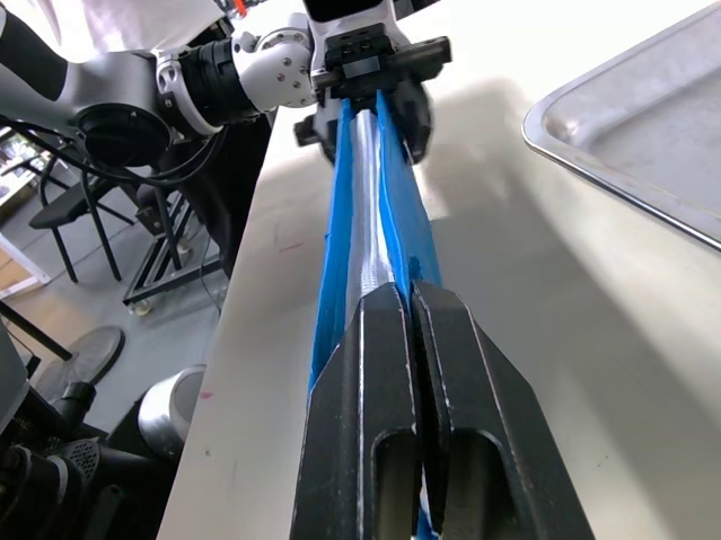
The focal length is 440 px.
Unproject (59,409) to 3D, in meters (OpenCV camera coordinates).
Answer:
(-0.344, 0.159, 0.497)

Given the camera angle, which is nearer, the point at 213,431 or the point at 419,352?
the point at 419,352

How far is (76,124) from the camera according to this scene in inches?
11.93

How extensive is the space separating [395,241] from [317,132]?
0.503ft

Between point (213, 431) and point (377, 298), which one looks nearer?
point (377, 298)

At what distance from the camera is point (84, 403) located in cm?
52.6

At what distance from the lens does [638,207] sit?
0.632 ft

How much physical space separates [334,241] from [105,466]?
0.949 feet

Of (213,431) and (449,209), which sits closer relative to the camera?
(213,431)

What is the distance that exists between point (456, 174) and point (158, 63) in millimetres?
237

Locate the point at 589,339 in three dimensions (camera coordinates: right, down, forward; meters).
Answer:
(0.082, 0.025, 0.157)

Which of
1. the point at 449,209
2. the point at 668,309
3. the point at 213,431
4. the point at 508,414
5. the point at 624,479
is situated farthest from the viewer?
the point at 449,209

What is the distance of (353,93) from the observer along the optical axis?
0.758 feet

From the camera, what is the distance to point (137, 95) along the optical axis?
0.314m

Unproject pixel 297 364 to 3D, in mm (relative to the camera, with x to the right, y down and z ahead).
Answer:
(-31, 46, 213)

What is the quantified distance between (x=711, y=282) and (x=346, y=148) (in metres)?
0.145

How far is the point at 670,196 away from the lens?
0.610ft

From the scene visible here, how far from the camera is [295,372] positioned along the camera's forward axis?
0.686ft

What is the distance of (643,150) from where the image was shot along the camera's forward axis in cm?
22.3

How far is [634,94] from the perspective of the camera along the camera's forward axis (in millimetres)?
256

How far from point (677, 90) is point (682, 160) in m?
0.078

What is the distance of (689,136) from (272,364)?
0.237 metres

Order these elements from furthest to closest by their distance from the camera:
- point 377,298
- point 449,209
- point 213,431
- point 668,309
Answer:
1. point 449,209
2. point 213,431
3. point 668,309
4. point 377,298
